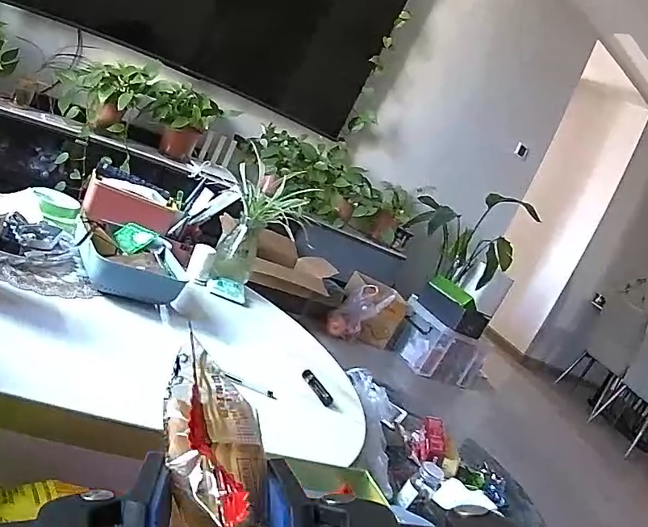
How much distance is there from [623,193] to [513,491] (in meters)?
3.402

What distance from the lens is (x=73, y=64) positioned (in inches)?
77.84

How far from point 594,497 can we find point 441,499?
2062 millimetres

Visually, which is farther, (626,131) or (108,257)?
(626,131)

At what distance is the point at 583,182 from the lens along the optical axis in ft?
12.989

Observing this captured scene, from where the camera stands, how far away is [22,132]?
1.843m

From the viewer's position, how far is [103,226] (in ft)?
2.883

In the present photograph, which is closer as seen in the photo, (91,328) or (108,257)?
(91,328)

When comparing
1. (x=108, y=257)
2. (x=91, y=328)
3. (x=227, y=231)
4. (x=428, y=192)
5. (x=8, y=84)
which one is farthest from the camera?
(x=428, y=192)

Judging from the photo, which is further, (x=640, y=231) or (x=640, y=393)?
(x=640, y=231)

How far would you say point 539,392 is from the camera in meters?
3.656

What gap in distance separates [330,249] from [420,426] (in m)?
1.551

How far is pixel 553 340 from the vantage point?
4167mm

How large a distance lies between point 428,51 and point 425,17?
0.539 ft

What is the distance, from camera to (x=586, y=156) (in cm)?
390.6

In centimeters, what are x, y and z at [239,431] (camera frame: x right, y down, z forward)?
(-1.9, 3.8, 13.2)

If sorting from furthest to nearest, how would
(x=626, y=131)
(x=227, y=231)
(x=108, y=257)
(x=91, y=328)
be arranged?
(x=626, y=131), (x=227, y=231), (x=108, y=257), (x=91, y=328)

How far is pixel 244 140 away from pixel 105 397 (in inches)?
75.43

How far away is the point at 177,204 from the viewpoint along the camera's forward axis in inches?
43.70

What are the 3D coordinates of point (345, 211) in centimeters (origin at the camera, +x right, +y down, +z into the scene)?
(9.6, -22.4, 260.5)

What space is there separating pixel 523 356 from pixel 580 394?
59.4cm

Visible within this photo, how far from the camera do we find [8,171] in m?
1.858

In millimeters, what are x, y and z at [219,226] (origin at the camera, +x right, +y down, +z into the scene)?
(-198, -72, 1156)
